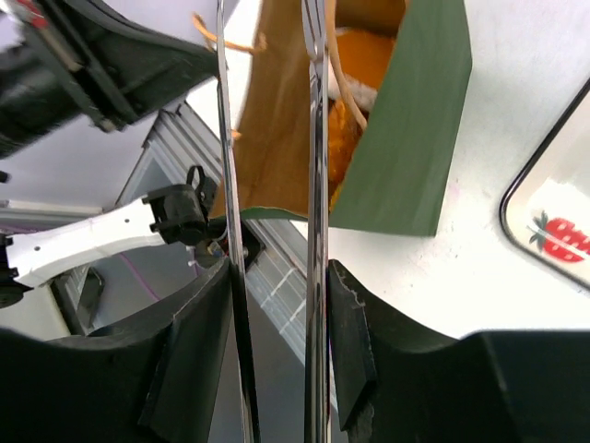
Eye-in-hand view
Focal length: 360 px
Q1. If you stood in front of the camera looking at it, would the strawberry-printed white tray at (546, 205) be on your right?
A1. No

Q2. Suppose a robot drags the strawberry-printed white tray at (546, 205) a little to the right. Relative to the image, is that away from the centre or toward the centre?
A2. Away from the centre

